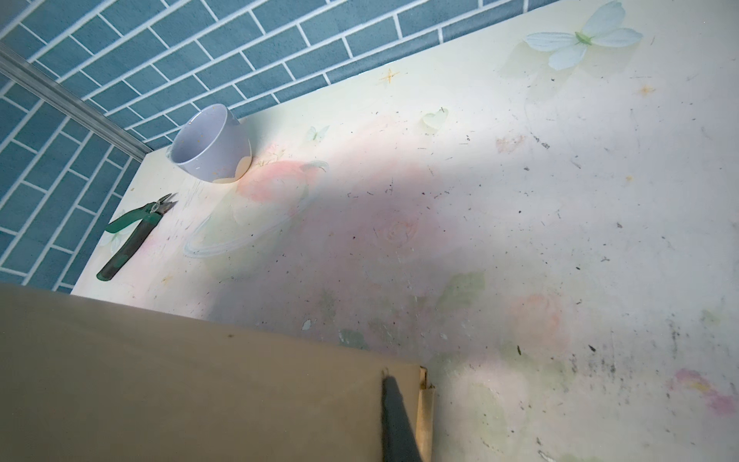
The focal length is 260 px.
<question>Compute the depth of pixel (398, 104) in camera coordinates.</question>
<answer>38.9 cm</answer>
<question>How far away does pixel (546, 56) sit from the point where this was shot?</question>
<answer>32.6 cm</answer>
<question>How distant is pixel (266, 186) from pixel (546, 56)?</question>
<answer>42.4 cm</answer>
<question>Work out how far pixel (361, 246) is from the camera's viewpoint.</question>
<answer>30.6 cm</answer>
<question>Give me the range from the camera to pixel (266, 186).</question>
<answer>42.2 cm</answer>
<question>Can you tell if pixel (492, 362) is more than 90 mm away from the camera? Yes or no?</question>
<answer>yes</answer>
